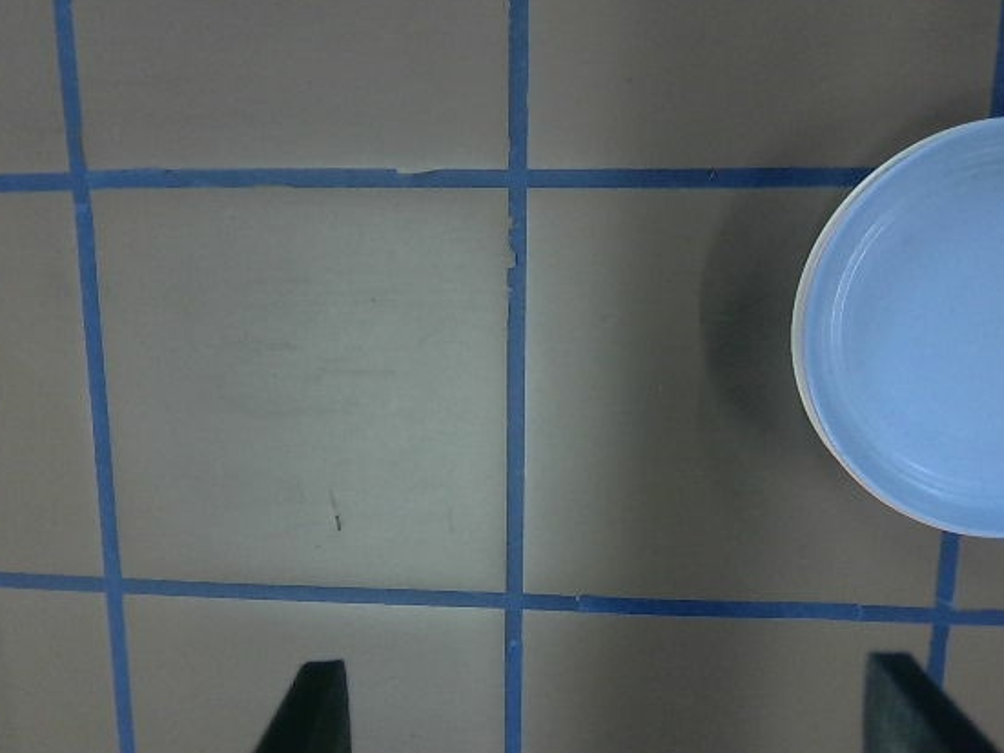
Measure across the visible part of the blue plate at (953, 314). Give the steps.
Actual size ≈ 19.6 cm
Edge pixels: (952, 128), (952, 529)
Size in pixels = 529 - 128 = 401 px
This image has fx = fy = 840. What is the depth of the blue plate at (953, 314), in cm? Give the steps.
Distance from the camera = focal length * actual size / size in pixels = 840 * 19.6 / 401 = 41.1 cm
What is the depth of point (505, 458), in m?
0.475
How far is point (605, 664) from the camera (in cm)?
49.4
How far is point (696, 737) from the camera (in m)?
0.499
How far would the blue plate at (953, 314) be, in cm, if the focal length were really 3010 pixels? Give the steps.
Distance from the camera = focal length * actual size / size in pixels = 3010 * 19.6 / 401 = 147.1 cm
